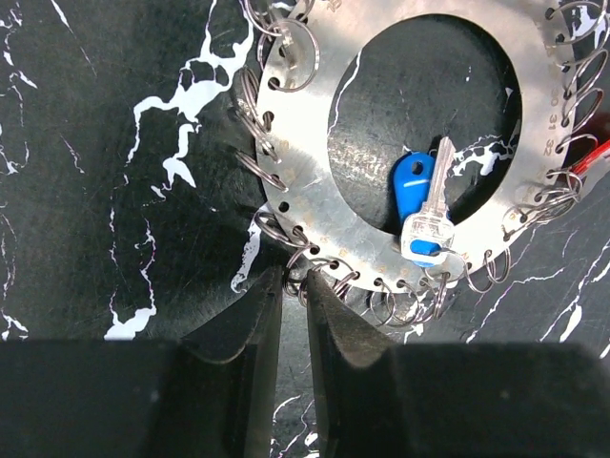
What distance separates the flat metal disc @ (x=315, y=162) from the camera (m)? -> 0.143m
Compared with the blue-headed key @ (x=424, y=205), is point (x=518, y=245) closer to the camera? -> no
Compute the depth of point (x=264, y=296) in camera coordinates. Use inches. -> 4.3in
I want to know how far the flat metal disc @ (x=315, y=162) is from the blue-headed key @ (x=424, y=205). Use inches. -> 2.0in
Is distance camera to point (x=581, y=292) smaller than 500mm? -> yes
